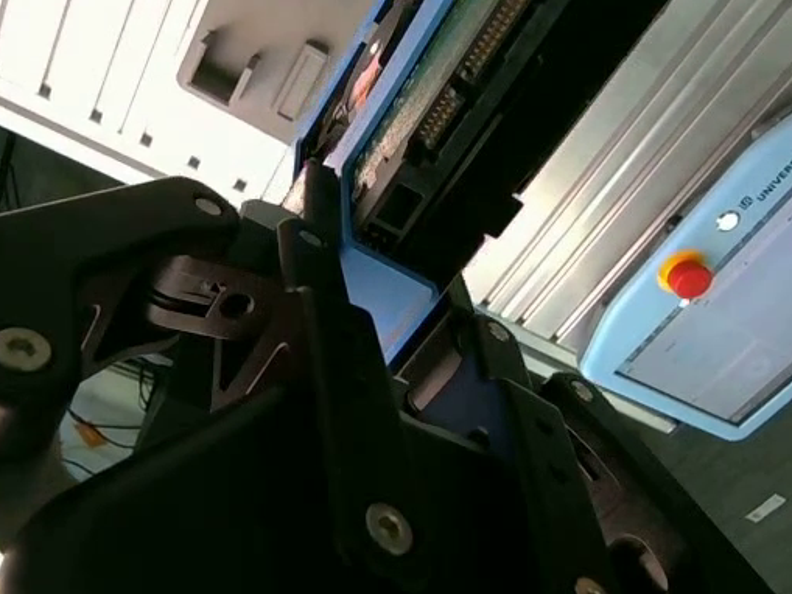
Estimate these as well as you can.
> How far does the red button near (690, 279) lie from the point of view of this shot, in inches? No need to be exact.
18 inches.
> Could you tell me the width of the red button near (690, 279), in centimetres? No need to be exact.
3 centimetres.
